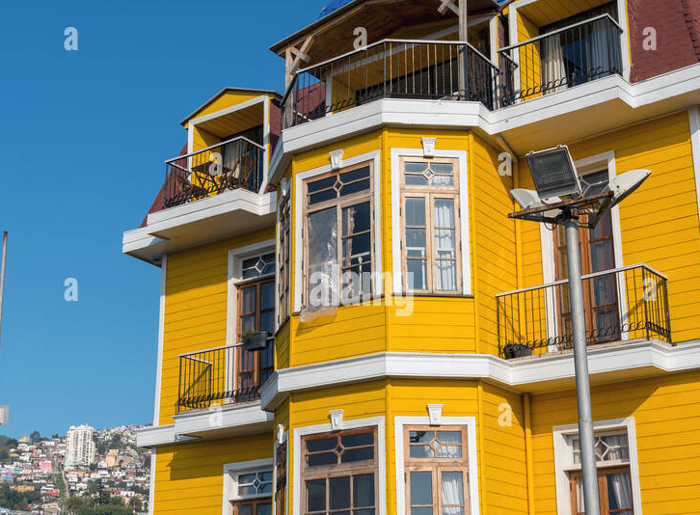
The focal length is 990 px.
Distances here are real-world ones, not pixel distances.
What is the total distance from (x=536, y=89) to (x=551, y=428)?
5.18 meters

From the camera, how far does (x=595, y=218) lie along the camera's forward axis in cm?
938

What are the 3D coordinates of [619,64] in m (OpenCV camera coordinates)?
(3.97, -2.83, 14.79)

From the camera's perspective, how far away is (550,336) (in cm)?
1381

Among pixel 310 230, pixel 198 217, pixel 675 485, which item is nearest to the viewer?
pixel 675 485

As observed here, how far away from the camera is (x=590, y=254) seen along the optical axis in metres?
14.3

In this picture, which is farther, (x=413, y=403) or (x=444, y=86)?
(x=444, y=86)

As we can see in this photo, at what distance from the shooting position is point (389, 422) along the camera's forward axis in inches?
508

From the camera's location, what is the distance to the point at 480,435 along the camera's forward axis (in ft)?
42.4

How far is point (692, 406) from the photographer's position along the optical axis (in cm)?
1255

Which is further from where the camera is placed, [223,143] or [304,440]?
[223,143]

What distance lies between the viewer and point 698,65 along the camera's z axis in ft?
44.1

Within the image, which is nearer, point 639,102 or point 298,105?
point 639,102

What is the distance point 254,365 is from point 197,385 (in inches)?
47.5

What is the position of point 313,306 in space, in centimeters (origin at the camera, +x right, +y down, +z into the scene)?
(-52, 70, 1425)

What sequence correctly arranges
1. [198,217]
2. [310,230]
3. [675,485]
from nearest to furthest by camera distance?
[675,485]
[310,230]
[198,217]

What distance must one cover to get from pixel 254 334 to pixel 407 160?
4.68m

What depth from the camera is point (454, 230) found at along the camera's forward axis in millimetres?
13955

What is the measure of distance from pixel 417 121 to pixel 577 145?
97.6 inches

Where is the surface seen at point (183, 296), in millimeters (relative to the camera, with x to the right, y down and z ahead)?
(-3120, 738, 18615)

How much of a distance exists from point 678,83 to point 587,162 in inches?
67.1

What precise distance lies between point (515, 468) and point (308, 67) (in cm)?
721

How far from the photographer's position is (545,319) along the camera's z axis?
13966 millimetres
